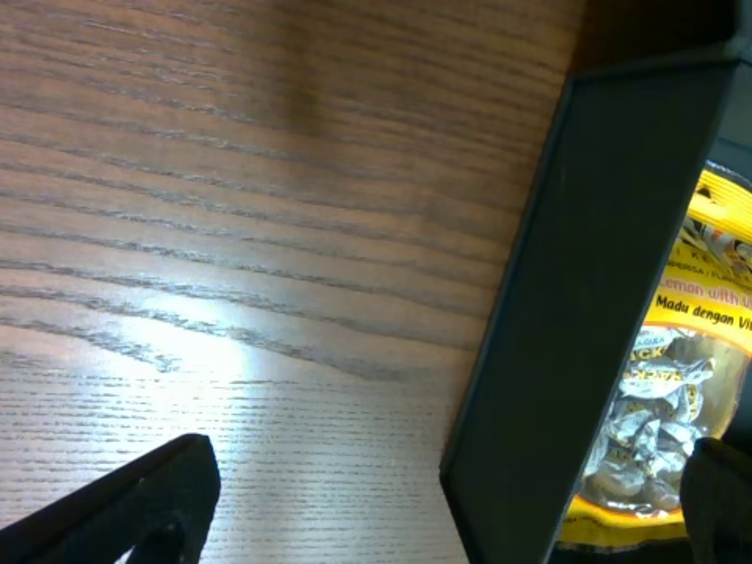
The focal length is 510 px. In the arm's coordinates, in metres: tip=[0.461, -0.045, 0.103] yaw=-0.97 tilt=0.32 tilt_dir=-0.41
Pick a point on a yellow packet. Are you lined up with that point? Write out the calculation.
Yellow packet: pixel (677, 394)
Where the gripper would land: (364, 290)
Error right in the picture ≈ 0.116 m
Error up in the picture ≈ -0.037 m
Picture right, in the arm's axes = (cos(yaw), sin(yaw)) = (cos(-0.97), sin(-0.97)) = (0.565, -0.825)
Picture up, in the arm's axes = (-sin(yaw), cos(yaw)) = (0.825, 0.565)
Move = error right · picture right + error up · picture up = 0.116 · (0.565, -0.825) + (-0.037) · (0.825, 0.565) = (0.035, -0.117) m
New position = tip + move = (0.461, -0.045) + (0.035, -0.117) = (0.496, -0.162) m
Distance to move = √(0.035² + (-0.117)²) = 0.122 m
Lined up (within 0.02 m)? 0.122 ≥ 0.02, so no
